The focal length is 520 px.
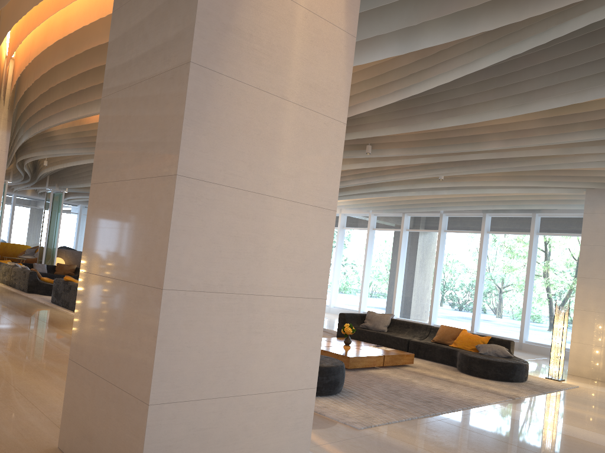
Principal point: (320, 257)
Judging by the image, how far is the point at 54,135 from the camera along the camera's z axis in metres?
12.0

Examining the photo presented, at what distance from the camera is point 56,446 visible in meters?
3.70

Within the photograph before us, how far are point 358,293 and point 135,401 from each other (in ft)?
48.9

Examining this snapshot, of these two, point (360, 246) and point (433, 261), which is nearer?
point (433, 261)

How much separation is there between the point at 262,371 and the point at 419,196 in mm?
12069

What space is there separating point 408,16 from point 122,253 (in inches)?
121

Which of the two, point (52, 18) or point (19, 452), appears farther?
point (52, 18)

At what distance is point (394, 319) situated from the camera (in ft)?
36.6

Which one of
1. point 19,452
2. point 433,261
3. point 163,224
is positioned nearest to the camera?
point 163,224

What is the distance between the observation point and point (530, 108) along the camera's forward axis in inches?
235

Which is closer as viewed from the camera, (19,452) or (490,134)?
(19,452)

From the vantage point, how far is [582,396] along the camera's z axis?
7885 mm

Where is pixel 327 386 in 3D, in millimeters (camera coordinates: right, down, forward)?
(72, 1480, 5959)

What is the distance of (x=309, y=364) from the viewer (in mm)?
3611

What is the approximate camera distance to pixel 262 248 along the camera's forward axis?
327 cm

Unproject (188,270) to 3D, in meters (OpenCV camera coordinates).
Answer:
(-0.74, 0.08, 2.92)

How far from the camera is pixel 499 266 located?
1411cm

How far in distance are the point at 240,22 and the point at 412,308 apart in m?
13.7

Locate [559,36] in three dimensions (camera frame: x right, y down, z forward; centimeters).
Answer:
(189, -175, 415)

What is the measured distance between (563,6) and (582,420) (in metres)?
4.81

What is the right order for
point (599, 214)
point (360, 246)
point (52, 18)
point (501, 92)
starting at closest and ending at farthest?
point (501, 92) → point (52, 18) → point (599, 214) → point (360, 246)

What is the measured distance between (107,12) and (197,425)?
186 inches

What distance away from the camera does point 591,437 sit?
18.3ft
